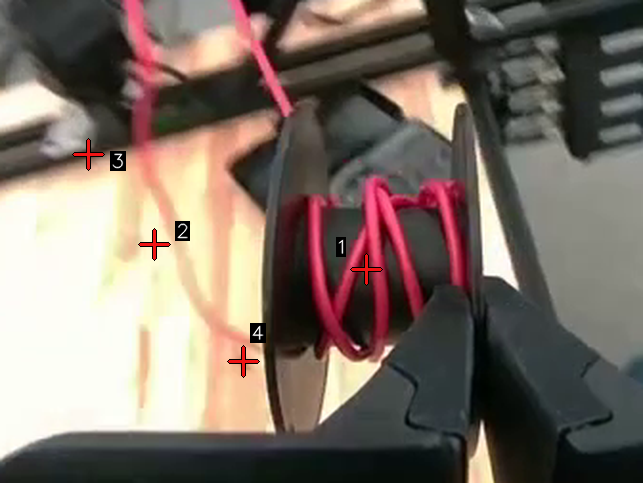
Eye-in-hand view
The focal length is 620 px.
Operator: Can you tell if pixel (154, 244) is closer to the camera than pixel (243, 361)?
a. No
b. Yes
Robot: a
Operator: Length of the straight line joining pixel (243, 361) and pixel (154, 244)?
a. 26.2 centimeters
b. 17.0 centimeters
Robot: b
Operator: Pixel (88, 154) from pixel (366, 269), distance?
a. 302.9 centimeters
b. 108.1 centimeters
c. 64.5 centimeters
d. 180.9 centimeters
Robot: c
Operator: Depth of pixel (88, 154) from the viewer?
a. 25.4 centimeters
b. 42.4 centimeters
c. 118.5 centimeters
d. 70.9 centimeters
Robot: d
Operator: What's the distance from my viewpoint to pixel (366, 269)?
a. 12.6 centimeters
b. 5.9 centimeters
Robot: a
